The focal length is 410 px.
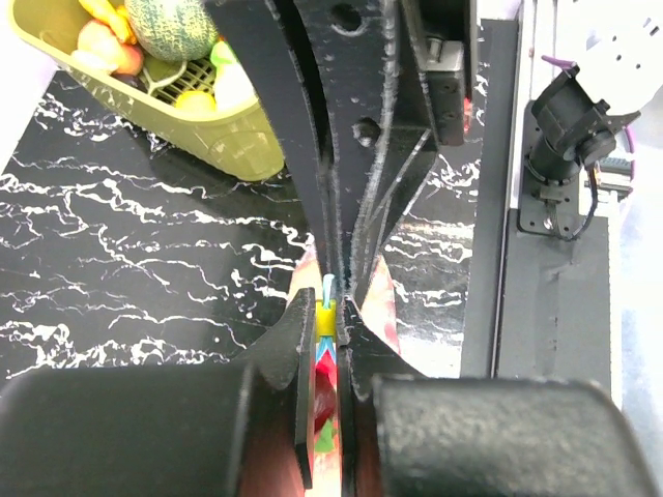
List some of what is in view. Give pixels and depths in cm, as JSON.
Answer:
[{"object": "zipper", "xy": [328, 293], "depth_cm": 14.7}]

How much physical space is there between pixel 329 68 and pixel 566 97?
1.283 feet

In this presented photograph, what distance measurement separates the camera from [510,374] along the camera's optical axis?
0.448m

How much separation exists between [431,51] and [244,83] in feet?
1.363

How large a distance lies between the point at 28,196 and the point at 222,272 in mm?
336

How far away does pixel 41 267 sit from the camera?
1.810 feet

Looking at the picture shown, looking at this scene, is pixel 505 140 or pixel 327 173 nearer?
pixel 327 173

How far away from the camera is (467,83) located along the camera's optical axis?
0.476ft

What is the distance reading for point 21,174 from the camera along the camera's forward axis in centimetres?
60.9

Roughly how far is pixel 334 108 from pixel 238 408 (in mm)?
92

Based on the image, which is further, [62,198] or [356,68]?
[62,198]

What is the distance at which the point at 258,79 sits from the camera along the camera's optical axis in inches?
4.57

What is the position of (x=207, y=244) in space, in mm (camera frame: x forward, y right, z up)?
(539, -167, 10)

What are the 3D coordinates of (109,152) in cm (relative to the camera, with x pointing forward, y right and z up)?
(60.6, -33.9, 15.1)

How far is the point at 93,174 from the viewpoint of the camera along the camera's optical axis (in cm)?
59.6

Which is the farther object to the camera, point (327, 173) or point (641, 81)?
point (641, 81)

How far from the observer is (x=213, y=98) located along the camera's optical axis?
551 mm

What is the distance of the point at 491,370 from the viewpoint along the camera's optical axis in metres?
0.458
